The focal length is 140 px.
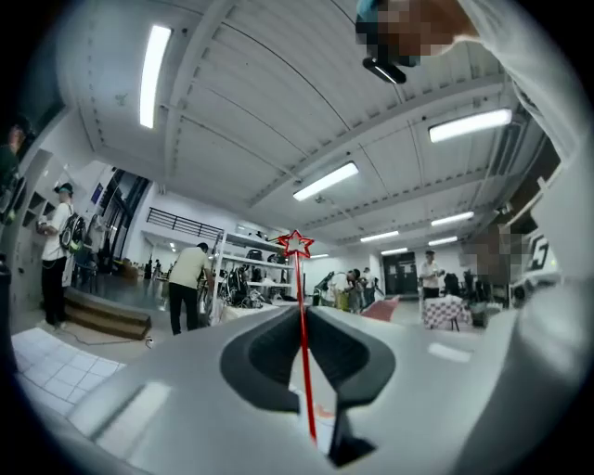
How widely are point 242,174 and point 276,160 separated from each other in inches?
30.37

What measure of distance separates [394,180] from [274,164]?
2.27m

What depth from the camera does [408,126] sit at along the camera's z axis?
4.174 feet

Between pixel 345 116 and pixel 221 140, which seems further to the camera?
pixel 221 140

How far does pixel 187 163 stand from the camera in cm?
197.3

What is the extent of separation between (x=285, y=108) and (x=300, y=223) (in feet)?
10.92

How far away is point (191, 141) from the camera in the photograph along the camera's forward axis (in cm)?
156.7

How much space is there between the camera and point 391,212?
3.49 m

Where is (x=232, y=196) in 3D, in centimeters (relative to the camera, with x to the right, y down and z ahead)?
(-162.5, -97.9, 302.8)

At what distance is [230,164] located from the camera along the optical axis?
2.14 metres

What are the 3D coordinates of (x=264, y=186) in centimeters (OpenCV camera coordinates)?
(-76.3, -106.3, 277.4)

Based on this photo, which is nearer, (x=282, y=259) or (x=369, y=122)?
(x=369, y=122)

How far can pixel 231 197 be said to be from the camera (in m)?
3.02

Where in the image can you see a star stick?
(298, 277)

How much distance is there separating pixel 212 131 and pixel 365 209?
11.331ft

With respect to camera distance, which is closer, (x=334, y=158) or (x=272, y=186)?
(x=334, y=158)

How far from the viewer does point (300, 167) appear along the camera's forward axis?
211.8 cm

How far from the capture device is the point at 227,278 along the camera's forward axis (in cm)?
151.0
